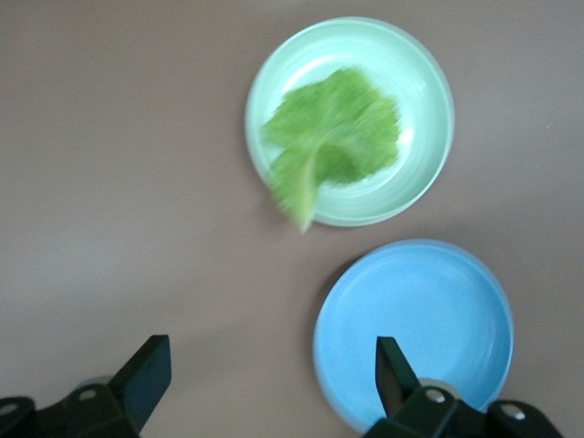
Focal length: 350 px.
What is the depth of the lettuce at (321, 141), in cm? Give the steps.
Actual size ≈ 14.8 cm
Edges: (268, 182), (385, 94)
Apparent size = √((385 − 268)² + (182 − 94)²) = 146 px
Depth = focal length × actual size / apparent size = 350 × 14.8 / 146 = 35.5 cm
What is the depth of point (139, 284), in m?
0.35
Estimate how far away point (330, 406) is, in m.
0.36
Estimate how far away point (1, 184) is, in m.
0.35
